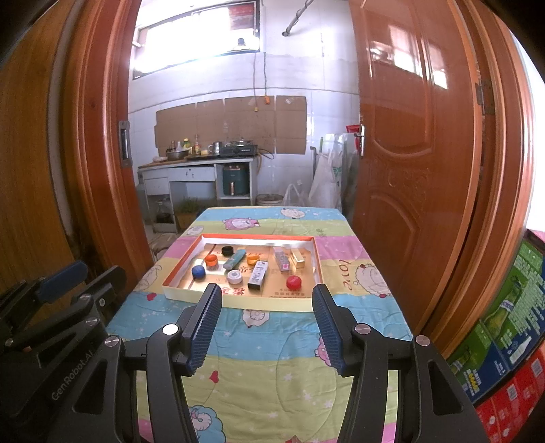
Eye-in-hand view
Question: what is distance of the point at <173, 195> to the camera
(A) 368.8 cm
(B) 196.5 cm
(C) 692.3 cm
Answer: B

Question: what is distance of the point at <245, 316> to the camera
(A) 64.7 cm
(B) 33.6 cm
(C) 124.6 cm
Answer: B

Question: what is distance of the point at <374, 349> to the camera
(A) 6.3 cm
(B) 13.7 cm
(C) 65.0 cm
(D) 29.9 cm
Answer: A

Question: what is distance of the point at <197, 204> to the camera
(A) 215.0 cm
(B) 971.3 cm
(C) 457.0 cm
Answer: A

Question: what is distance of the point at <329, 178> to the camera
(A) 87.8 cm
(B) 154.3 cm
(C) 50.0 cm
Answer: B

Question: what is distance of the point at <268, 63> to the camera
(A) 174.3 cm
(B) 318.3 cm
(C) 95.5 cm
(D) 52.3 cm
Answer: A

